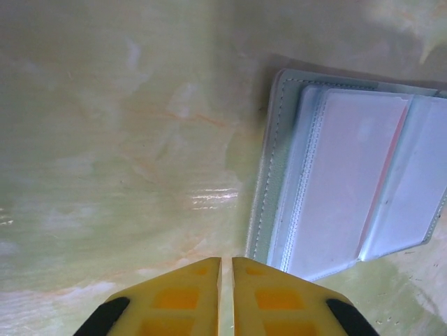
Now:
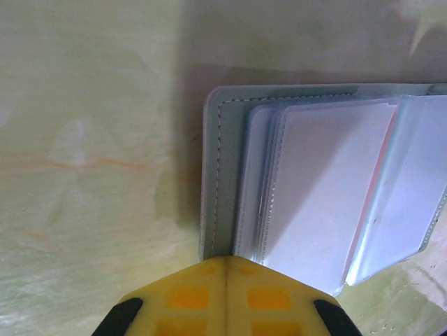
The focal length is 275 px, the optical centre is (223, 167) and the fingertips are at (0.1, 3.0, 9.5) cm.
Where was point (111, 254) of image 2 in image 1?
[189, 193]
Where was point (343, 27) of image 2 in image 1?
[372, 38]
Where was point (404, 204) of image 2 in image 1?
[412, 191]
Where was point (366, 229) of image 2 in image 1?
[378, 209]
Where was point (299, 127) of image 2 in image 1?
[336, 106]
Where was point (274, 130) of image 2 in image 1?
[318, 105]
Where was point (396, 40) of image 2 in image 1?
[410, 52]
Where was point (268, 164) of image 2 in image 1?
[311, 131]
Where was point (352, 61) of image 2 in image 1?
[376, 66]
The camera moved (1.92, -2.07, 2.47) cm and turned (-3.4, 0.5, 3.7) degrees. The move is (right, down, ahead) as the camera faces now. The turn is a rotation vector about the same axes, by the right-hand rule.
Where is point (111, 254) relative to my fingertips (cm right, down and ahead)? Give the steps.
Same point in image 1: (189, 193)
Lens distortion: small
Corrected for the turn = (189, 193) rotated by (3.4, -0.5, -3.7) degrees = (188, 179)
Shift in x = 188 - 111 = 77 px
Pixels from centre = 188 - 223 = -35 px
Depth = (focal length · move right - pixels from centre · move ahead) / shift = (275 · 1.92 - (-35) · 2.47) / 77 = (528 - (-86.45)) / 77 = 614.45 / 77 = 8.0 cm
Right of the camera = (x - centre x) · depth / focal length = (111 - 223) · 8.0 / 275 = -3.3 cm
Down from the camera = (y - centre y) · depth / focal length = (254 - 167) · 8.0 / 275 = 2.5 cm
From the fingertips = (right, down, depth) - fingertips = (-3.3, 2.5, 8.0) - (0.1, 3.0, 9.5) = (-3.4, -0.5, -1.5) cm
If I closed now, would that point be between the fingertips? maybe
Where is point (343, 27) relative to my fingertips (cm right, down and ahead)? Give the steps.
Same point in image 1: (372, 38)
Lens distortion: small
Corrected for the turn = (372, 38) rotated by (3.4, -0.5, -3.7) degrees = (364, 8)
Shift in x = 364 - 343 = 21 px
Pixels from centre = 364 - 223 = 141 px
Depth = (focal length · move right - pixels from centre · move ahead) / shift = (275 · 1.92 - 141 · 2.47) / 21 = (528 - 348.27) / 21 = 179.73 / 21 = 8.6 cm
Right of the camera = (x - centre x) · depth / focal length = (343 - 223) · 8.6 / 275 = 3.8 cm
Down from the camera = (y - centre y) · depth / focal length = (27 - 167) · 8.6 / 275 = -4.4 cm
From the fingertips = (right, down, depth) - fingertips = (3.8, -4.4, 8.6) - (0.1, 3.0, 9.5) = (3.7, -7.4, -0.9) cm
If I closed now, would that point be between the fingertips? no
